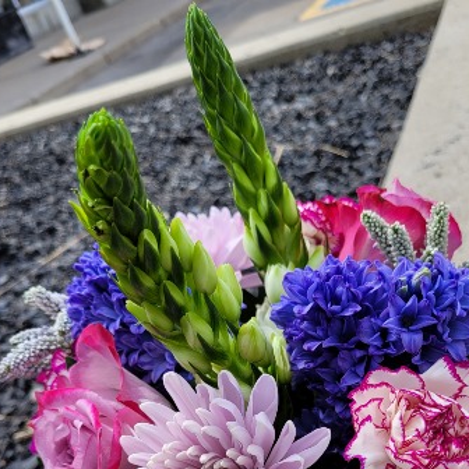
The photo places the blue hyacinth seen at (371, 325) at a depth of 46 cm.
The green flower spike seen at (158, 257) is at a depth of 42 cm.
